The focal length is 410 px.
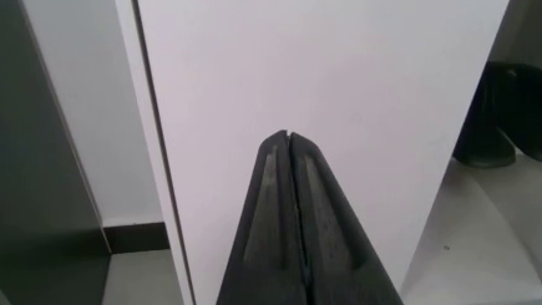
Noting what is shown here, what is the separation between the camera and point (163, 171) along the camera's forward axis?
0.999 feet

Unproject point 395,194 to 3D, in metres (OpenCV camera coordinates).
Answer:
(0.110, 0.038, 0.372)

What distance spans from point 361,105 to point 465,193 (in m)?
0.457

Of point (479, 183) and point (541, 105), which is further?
point (479, 183)

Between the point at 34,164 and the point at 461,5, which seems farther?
the point at 34,164

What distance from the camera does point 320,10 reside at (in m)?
0.254

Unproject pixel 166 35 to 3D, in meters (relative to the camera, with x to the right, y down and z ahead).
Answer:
(-0.063, -0.070, 0.245)

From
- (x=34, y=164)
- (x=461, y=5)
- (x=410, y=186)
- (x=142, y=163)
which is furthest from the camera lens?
(x=142, y=163)

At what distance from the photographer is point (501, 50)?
606mm

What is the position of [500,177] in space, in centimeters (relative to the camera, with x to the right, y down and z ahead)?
(35.1, 3.9, 64.6)

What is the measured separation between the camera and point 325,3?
0.252m

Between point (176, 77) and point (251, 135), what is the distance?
70 mm

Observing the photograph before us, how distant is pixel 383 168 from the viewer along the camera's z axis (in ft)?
1.143

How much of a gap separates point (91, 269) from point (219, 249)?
1.197 feet

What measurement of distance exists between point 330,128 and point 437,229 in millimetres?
392

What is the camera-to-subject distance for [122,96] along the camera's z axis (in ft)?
1.866

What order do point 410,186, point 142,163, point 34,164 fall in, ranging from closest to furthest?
1. point 410,186
2. point 34,164
3. point 142,163

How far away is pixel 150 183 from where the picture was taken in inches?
26.30

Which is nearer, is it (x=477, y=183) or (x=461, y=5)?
(x=461, y=5)

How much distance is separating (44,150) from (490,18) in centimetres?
48.9

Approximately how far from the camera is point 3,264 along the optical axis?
15.36 inches

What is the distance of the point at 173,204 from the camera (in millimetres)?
329

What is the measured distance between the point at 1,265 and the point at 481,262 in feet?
1.932
